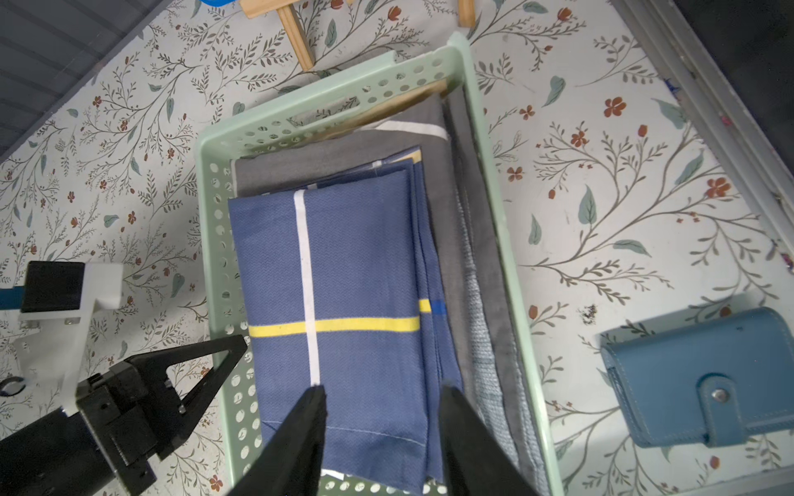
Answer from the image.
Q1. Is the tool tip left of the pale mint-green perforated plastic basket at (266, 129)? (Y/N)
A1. N

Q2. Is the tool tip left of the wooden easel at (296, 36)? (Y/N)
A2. N

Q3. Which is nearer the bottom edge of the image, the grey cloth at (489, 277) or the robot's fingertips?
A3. The robot's fingertips are closer to the bottom edge than the grey cloth at (489, 277).

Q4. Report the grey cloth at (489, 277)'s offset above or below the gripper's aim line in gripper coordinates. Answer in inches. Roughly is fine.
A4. The up/down offset of the grey cloth at (489, 277) from the tool axis, in the end effector's frame, is 1 inch down.

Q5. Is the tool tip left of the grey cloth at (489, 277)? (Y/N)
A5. Y

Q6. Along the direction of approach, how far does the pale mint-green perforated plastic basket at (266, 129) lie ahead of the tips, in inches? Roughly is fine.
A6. Something like 9 inches.

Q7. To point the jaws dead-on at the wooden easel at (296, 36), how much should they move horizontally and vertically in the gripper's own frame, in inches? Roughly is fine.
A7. Shift 4 inches to the left and 5 inches up.

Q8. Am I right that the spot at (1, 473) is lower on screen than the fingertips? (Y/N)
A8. Y.

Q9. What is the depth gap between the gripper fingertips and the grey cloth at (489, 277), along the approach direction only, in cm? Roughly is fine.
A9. 11 centimeters in the pointing direction.

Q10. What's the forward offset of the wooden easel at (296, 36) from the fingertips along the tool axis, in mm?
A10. The wooden easel at (296, 36) is 288 millimeters ahead.

